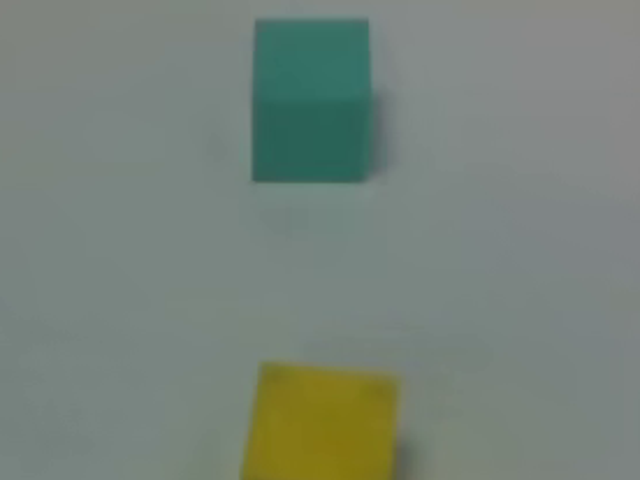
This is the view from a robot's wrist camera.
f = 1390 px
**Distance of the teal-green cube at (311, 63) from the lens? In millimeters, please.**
467 millimeters

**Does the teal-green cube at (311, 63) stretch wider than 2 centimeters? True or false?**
True

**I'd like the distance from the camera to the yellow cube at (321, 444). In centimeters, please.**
37.4 centimeters

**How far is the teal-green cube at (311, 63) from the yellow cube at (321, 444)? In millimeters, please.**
157 millimeters

